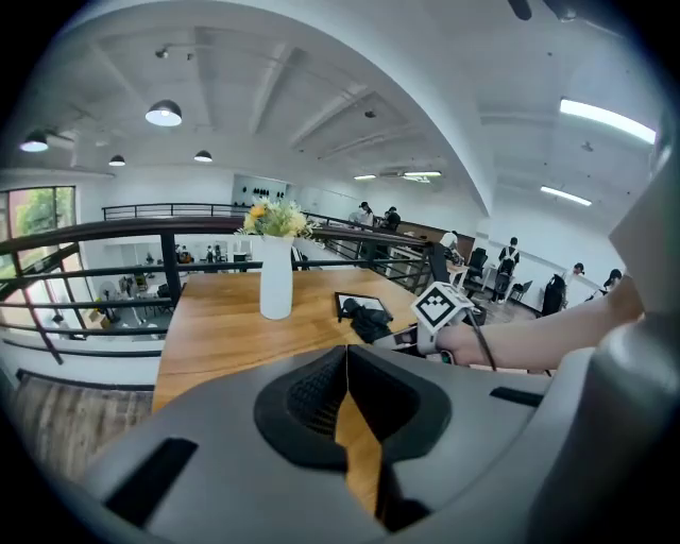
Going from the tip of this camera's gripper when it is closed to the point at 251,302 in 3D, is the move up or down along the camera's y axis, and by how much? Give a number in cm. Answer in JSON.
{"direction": "down", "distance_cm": 5.8}

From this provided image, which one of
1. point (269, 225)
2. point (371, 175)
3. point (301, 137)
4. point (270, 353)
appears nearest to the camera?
point (270, 353)

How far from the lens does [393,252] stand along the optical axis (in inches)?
112.32

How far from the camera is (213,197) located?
4569 mm

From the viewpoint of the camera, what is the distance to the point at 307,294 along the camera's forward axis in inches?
23.79

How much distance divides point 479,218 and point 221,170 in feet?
29.184

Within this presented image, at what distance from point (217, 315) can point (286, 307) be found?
20.6 cm

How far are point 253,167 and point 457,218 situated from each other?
24.402 ft

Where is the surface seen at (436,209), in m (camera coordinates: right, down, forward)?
(3.401, -2.118, 5.071)

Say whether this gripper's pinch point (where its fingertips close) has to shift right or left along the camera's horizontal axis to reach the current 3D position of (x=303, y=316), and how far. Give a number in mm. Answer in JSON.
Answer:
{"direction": "left", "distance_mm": 126}

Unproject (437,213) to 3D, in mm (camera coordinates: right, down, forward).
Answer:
(3423, -1994, 5057)

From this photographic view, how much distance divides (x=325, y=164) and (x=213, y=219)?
714.7cm

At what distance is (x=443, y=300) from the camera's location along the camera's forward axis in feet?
0.809

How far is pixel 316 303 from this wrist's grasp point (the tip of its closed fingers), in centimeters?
47.1

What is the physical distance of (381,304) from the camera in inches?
25.21

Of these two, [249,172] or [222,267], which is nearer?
[222,267]

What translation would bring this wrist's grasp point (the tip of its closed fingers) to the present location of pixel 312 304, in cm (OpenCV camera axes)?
(-10.8, 7.3, 44.3)

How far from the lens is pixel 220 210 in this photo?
192.08 inches

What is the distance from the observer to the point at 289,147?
16.922ft

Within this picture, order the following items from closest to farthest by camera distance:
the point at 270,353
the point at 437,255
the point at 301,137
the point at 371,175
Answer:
the point at 270,353, the point at 437,255, the point at 301,137, the point at 371,175

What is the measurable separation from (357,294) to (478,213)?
19.158 ft

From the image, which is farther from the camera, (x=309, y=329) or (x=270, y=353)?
(x=309, y=329)

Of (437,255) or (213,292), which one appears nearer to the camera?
(213,292)

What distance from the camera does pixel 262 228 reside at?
1.243ft

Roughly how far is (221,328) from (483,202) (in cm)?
460.3

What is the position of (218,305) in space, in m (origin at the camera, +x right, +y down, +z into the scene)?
(-0.383, 0.115, 0.422)

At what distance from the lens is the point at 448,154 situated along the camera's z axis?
1563 mm
